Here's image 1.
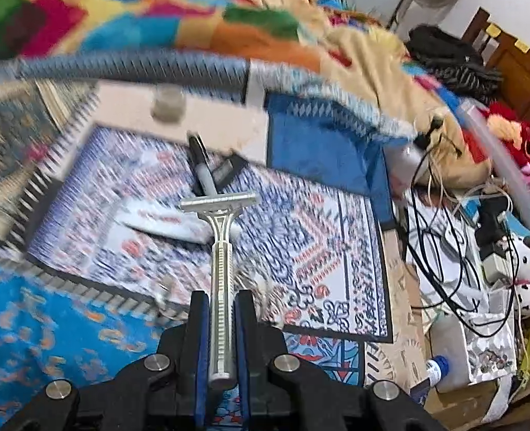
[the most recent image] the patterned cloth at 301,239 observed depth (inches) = 11.5
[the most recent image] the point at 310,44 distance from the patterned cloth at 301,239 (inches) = 15.6
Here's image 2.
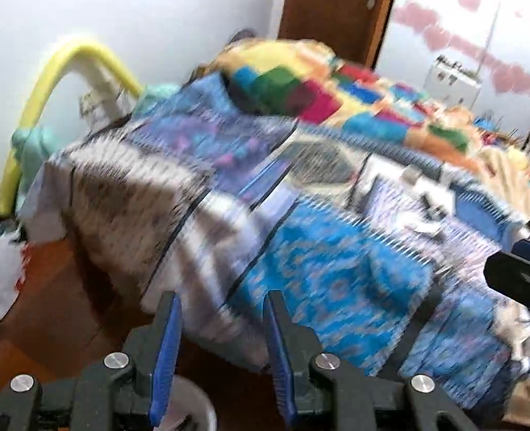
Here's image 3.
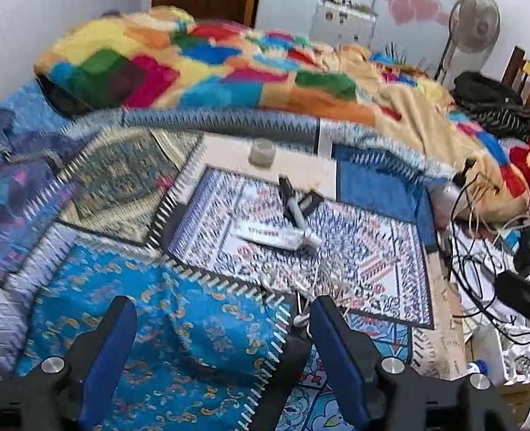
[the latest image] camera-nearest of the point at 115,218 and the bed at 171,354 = bed at 171,354
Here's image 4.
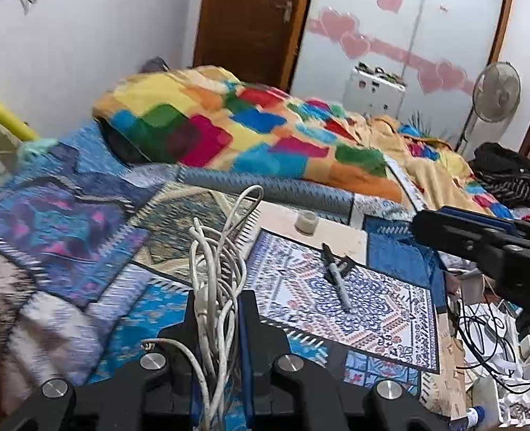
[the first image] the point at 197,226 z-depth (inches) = 9.9
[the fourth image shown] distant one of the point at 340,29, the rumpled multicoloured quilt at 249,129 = point at 340,29
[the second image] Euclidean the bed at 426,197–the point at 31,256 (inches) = 41.7
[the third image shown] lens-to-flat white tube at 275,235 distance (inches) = 14.3
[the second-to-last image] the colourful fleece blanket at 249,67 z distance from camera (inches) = 27.3
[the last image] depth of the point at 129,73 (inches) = 70.8
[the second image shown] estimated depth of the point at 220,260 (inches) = 16.2
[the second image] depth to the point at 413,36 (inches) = 71.3
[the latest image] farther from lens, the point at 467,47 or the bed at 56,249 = point at 467,47
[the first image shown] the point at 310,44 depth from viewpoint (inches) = 20.1
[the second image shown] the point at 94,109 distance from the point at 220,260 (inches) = 42.5
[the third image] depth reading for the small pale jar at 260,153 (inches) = 17.5
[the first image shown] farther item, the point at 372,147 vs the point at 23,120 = point at 372,147
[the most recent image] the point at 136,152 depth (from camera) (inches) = 29.3
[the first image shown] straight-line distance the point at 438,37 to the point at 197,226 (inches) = 52.6
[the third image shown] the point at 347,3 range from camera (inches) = 60.2
